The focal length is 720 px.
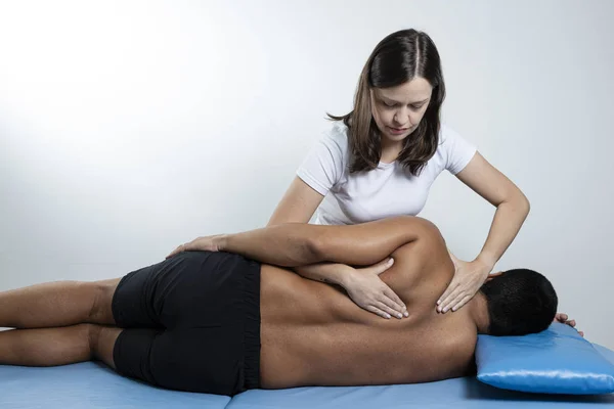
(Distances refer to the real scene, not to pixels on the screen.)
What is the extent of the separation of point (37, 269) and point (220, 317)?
87.5 inches

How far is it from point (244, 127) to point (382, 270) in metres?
1.81

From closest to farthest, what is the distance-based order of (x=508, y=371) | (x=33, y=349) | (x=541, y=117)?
(x=508, y=371) → (x=33, y=349) → (x=541, y=117)

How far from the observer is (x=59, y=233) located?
388 centimetres

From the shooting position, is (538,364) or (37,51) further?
(37,51)

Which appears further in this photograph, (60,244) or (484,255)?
(60,244)

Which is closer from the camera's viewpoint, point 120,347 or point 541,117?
point 120,347

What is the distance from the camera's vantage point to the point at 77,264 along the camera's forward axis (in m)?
3.85

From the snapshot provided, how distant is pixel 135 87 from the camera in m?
3.80

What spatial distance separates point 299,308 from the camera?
1.99 meters

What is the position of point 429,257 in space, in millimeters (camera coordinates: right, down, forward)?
(343, 148, 2018)

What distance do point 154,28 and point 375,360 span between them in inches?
95.2

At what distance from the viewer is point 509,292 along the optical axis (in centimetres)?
209

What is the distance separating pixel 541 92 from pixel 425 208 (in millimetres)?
783

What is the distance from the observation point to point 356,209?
2439 mm

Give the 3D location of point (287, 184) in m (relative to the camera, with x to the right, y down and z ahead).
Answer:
(-0.10, -0.10, 3.61)

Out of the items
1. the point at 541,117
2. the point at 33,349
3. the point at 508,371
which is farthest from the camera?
the point at 541,117

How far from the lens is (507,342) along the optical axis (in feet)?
6.73

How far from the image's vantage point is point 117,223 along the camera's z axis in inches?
152

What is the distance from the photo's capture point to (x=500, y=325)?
2.12 metres

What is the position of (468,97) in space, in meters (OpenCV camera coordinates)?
(0.78, -0.52, 3.48)

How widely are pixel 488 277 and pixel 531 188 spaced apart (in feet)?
4.55

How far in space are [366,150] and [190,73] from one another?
1671 mm
